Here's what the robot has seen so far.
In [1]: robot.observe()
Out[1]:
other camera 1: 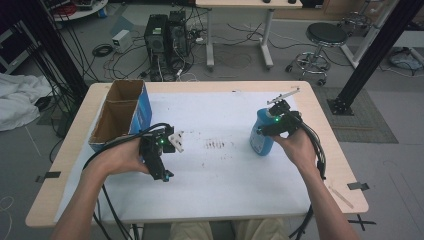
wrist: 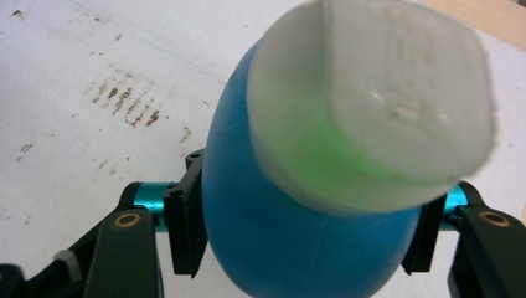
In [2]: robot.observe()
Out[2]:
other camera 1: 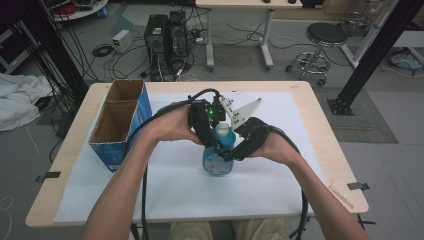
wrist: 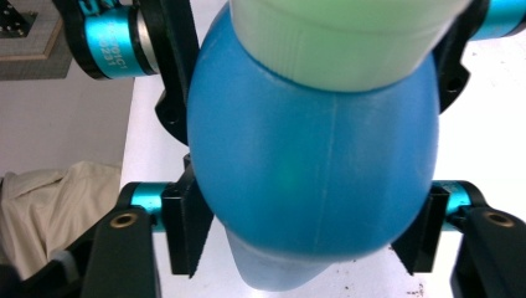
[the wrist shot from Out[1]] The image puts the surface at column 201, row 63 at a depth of 0.25 metres.
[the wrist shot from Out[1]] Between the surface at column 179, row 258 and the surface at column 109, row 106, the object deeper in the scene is the surface at column 109, row 106.
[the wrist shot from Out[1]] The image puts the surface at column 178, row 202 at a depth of 0.08 metres.
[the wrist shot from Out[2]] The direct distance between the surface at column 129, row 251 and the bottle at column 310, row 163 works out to 0.04 metres.
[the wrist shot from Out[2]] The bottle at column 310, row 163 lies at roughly 0.05 metres from the camera.
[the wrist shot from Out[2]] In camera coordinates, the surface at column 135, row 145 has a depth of 0.27 metres.
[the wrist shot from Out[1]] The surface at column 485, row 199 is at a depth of 0.23 metres.
